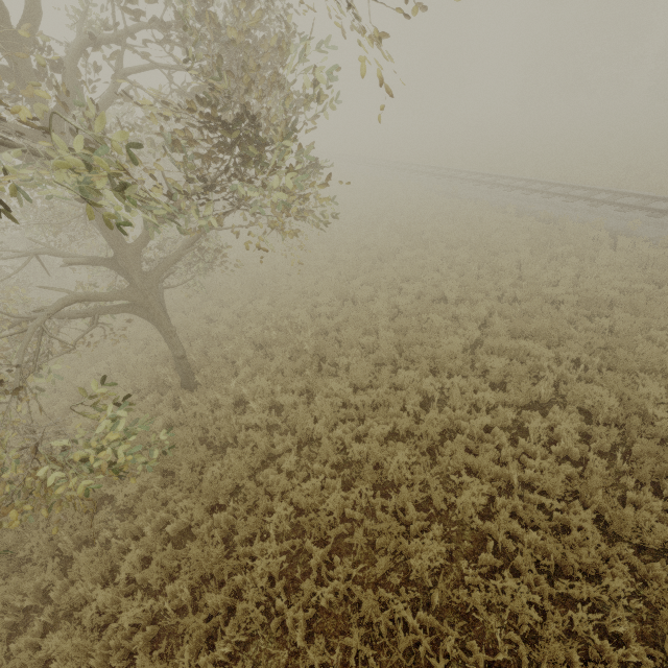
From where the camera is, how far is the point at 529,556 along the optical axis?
4.98 meters

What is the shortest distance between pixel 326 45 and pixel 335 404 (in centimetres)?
688

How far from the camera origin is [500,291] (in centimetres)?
1128

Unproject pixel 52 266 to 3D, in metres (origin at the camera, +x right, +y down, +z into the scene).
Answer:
(-13.67, -3.27, 16.23)

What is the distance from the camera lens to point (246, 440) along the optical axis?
7906 millimetres

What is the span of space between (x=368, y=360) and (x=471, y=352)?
116 inches

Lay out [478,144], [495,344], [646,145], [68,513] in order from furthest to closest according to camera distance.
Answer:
[478,144] → [646,145] → [495,344] → [68,513]

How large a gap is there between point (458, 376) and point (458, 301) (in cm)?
449

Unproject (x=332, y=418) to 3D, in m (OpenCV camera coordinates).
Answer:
(-0.04, 2.02, 8.04)

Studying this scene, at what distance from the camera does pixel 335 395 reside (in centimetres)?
880

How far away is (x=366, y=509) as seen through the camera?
6.39 meters

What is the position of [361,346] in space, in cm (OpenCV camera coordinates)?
(85, 37, 1027)

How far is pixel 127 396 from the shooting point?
5.07 meters

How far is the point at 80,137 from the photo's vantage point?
2582 mm

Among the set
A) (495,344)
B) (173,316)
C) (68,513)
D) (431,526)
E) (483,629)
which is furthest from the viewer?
(173,316)

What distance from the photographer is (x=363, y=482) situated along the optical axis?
6.54m

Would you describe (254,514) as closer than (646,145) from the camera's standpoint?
Yes

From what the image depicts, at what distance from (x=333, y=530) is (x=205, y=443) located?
13.1ft

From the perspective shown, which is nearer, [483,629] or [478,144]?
[483,629]

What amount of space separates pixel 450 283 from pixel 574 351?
4.46m

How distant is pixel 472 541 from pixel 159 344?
10691 mm

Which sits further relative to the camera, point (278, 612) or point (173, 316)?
point (173, 316)
